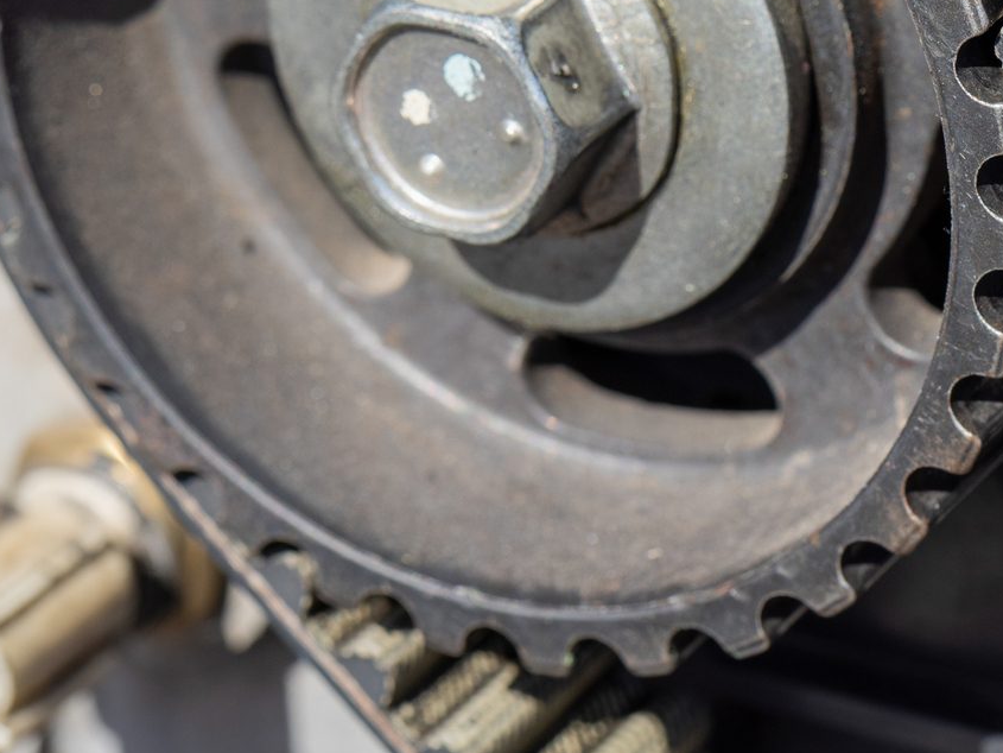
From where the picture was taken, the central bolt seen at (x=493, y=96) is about 336 mm away.
